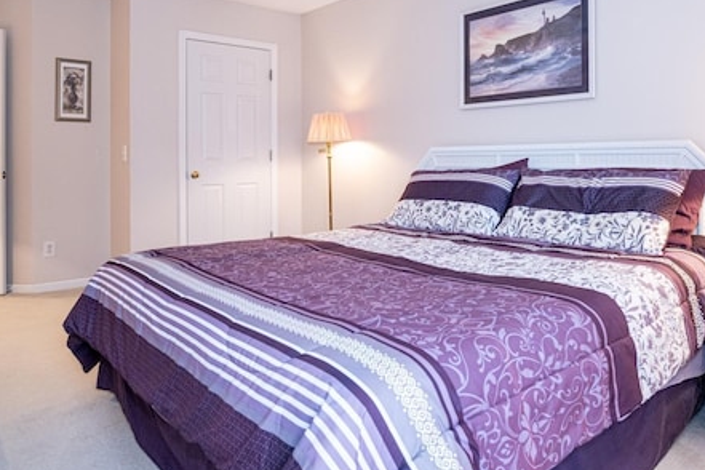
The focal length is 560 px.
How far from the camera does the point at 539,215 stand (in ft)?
8.54

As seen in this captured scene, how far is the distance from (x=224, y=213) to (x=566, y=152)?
297 centimetres

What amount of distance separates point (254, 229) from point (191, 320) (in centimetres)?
341

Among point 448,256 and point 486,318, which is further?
point 448,256

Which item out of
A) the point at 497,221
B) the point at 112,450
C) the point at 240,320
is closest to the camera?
the point at 240,320

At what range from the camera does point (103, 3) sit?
16.0 ft

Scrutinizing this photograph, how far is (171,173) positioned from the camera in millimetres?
4656

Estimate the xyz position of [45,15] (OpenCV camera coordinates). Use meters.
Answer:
(-2.42, -1.75, 4.67)

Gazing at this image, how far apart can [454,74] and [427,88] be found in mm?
267

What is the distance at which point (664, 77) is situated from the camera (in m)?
2.67

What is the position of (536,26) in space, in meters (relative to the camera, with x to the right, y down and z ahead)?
(1.08, -1.22, 3.18)

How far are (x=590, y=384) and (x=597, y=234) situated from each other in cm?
104

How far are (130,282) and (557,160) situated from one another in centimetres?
227

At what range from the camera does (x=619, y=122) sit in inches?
113

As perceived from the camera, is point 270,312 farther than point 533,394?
Yes

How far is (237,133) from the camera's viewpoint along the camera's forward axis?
16.2 feet

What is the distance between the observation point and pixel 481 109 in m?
3.56

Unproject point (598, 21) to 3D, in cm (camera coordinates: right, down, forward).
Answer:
(133, -115, 290)

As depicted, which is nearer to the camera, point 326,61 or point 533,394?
point 533,394

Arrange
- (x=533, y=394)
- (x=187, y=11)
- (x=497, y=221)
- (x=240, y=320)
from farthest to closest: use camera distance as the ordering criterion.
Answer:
1. (x=187, y=11)
2. (x=497, y=221)
3. (x=240, y=320)
4. (x=533, y=394)

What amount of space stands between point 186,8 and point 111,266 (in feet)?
9.36

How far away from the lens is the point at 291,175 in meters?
5.27

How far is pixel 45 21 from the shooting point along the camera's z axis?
468cm
